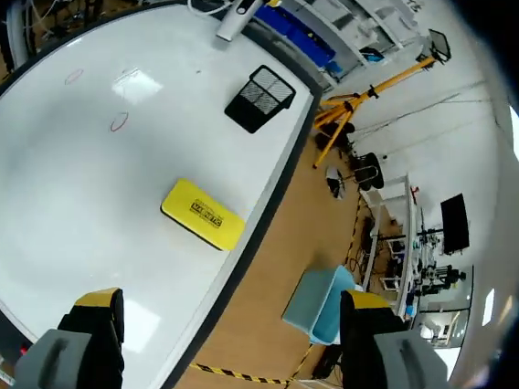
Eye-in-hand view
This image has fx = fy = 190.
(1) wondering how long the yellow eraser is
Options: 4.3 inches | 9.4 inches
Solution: 4.3 inches
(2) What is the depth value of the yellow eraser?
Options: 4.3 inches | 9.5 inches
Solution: 9.5 inches
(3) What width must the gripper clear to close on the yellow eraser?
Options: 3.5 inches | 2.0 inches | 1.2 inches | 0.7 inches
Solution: 2.0 inches
